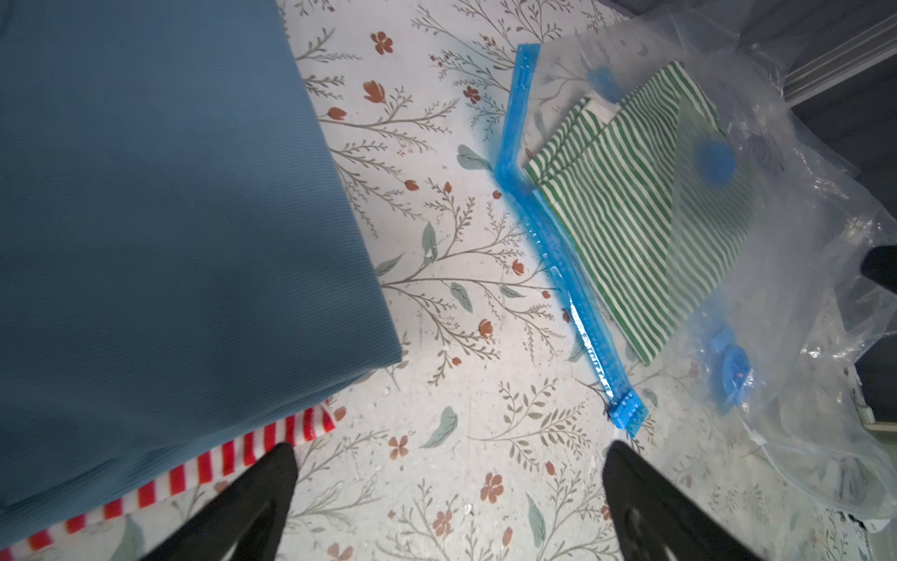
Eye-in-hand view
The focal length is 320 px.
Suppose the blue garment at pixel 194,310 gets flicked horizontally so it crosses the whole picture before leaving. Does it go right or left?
right

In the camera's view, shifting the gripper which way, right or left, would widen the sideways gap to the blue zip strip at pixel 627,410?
left

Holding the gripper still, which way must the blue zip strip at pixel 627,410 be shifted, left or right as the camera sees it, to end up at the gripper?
left

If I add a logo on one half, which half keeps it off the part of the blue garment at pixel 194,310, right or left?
right

